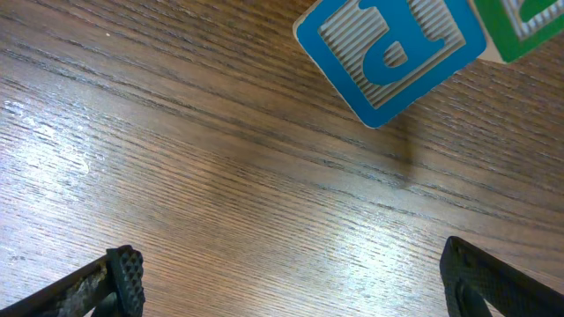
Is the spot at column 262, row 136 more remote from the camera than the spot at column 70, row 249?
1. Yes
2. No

2

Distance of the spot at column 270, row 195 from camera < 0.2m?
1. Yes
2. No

1

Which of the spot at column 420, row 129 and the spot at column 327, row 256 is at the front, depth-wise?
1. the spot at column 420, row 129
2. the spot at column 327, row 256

1

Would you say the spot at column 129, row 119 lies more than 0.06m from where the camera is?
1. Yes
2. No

1

